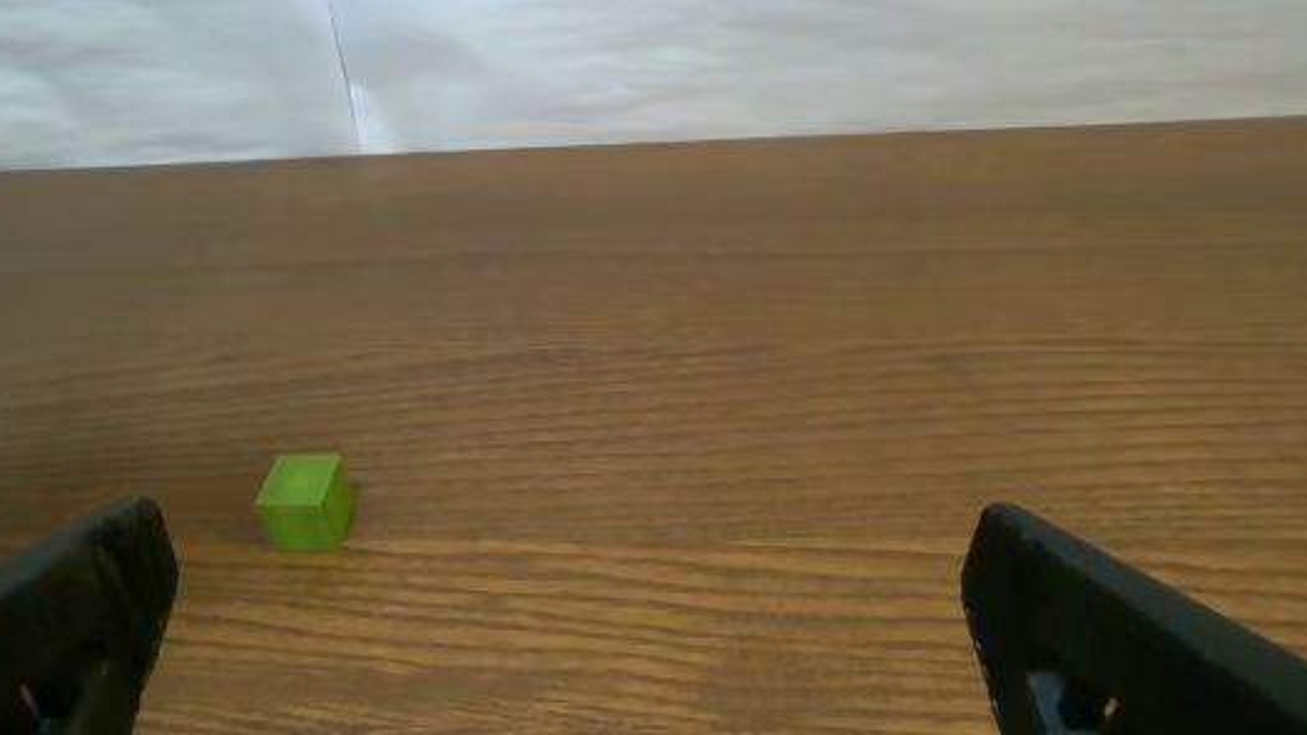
Query: In this image, is the green cube narrower than 2.8 in?
Result: yes
Query: Depth to the green cube, please. Report lengths in inches.
Result: 12.1
